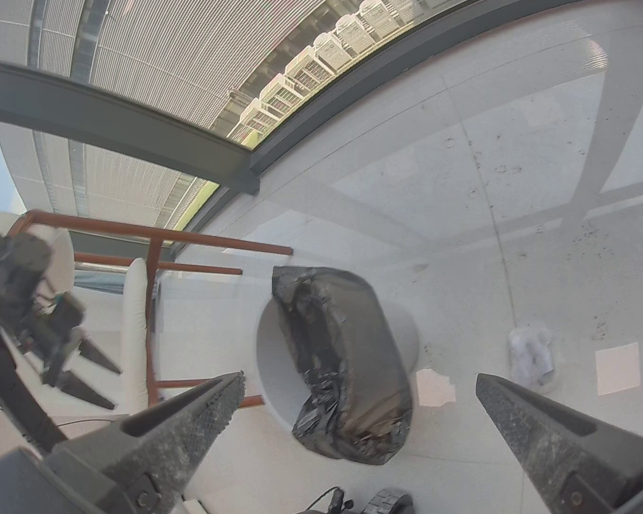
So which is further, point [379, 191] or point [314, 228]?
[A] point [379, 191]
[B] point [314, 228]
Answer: B
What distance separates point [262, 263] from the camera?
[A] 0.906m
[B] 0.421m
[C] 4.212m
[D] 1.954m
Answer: A
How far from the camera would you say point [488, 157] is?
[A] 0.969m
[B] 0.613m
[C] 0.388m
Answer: C
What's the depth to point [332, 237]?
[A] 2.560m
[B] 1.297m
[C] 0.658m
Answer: C
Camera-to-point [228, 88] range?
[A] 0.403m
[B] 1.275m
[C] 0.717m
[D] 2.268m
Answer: C
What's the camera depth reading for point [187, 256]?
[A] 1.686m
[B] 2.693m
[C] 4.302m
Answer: A
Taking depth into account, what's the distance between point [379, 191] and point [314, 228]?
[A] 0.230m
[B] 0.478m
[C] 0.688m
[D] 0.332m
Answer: A
